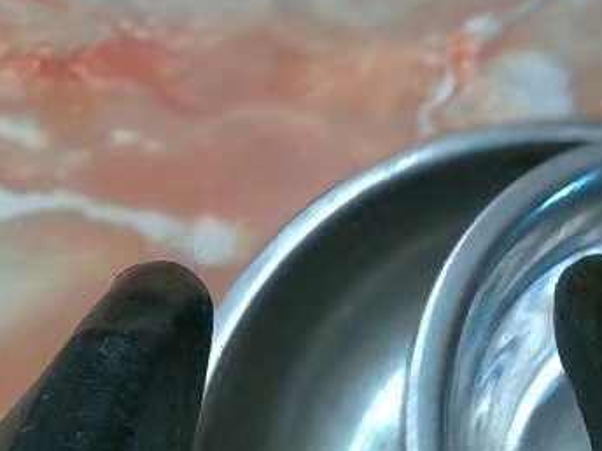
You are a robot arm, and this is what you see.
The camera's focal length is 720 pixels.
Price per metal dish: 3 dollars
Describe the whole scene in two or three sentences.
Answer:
Shiny silver metal dishware, with one round rim inside another, sits on a reddish-orange marbled surface with whitish veins. Two dark gripper fingers reach in from the lower left and the right edge of the view.
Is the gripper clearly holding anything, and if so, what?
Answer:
Nothing clearly held
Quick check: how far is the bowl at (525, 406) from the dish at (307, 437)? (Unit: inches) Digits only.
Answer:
1.8
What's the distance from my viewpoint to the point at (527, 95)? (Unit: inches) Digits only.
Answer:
9.1
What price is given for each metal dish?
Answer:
3 dollars
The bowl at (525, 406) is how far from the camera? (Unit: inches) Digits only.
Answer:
5.7
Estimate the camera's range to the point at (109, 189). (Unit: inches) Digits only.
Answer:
7.9
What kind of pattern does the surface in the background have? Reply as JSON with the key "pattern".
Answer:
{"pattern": "marbled, with pale veins"}
